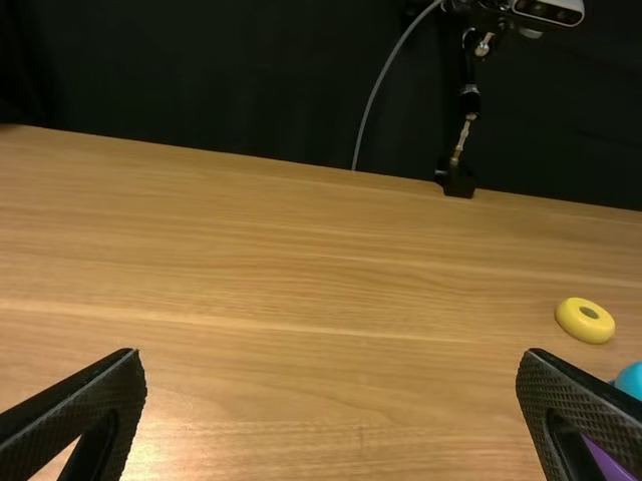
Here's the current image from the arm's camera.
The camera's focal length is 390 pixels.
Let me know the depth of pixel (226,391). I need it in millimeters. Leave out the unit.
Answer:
255
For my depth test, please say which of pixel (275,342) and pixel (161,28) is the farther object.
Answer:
pixel (161,28)
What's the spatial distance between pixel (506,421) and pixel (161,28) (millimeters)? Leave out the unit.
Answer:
660
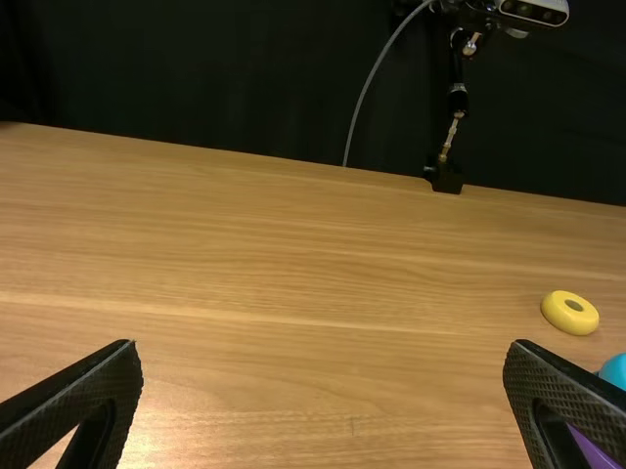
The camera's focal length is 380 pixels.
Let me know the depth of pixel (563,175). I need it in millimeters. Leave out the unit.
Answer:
747
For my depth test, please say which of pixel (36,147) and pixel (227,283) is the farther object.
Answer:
pixel (36,147)
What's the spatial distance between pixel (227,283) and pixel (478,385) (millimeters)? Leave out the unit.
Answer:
220
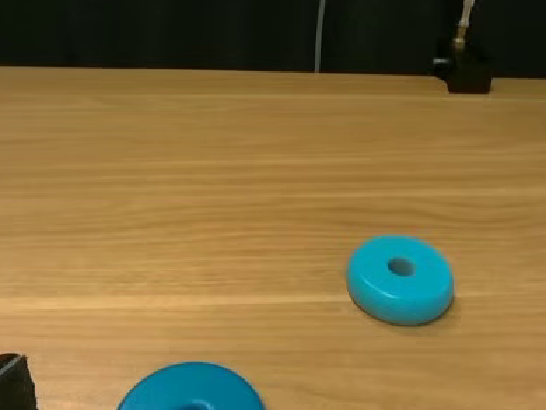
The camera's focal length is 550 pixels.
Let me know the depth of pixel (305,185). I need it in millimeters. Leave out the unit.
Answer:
419
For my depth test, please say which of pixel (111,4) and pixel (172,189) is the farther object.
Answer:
pixel (111,4)
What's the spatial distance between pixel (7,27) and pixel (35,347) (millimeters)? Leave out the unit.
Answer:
507
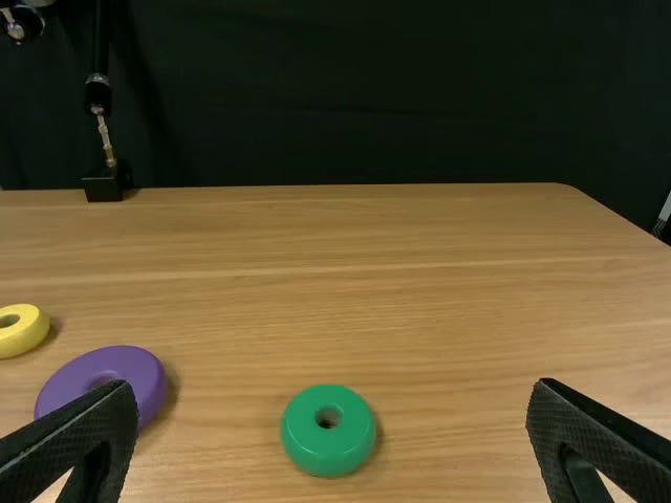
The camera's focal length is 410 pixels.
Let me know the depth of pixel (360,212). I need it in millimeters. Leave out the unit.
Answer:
541
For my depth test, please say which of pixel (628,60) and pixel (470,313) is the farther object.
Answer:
pixel (628,60)
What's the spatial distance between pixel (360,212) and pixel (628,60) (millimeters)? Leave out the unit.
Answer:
495
